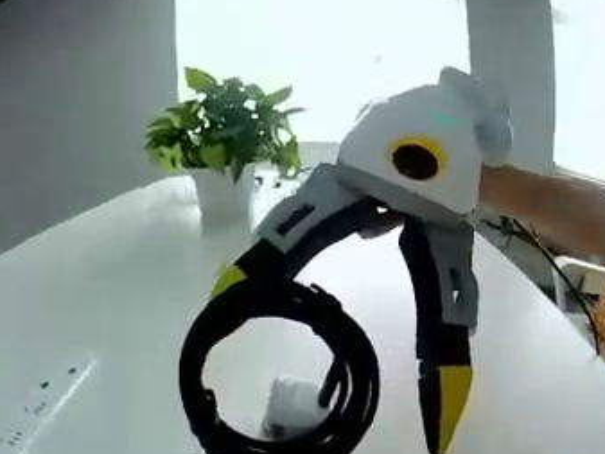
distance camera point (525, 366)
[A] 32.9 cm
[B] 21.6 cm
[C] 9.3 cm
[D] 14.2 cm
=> [A] 32.9 cm
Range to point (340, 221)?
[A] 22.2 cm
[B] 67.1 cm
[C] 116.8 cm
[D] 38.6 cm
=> [A] 22.2 cm
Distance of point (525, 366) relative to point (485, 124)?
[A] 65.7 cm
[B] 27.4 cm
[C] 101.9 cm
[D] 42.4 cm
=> [B] 27.4 cm
